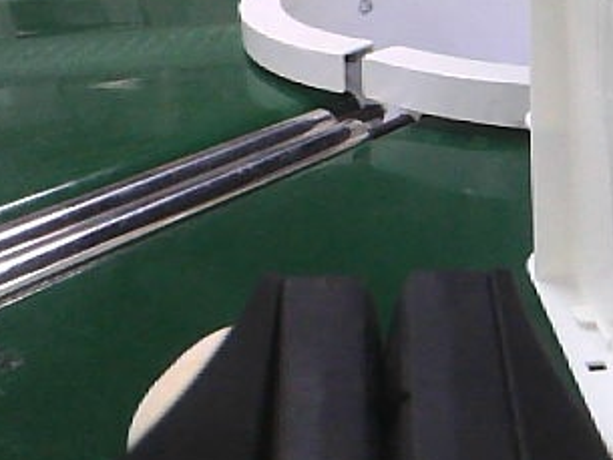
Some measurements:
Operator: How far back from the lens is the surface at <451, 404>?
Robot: That's 9 centimetres.
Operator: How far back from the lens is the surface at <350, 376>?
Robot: That's 10 centimetres.
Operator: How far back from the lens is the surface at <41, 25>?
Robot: That's 105 centimetres.
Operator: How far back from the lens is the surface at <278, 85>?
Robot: That's 79 centimetres.
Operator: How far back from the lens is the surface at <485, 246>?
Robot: That's 52 centimetres.
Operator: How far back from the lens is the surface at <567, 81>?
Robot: That's 41 centimetres.
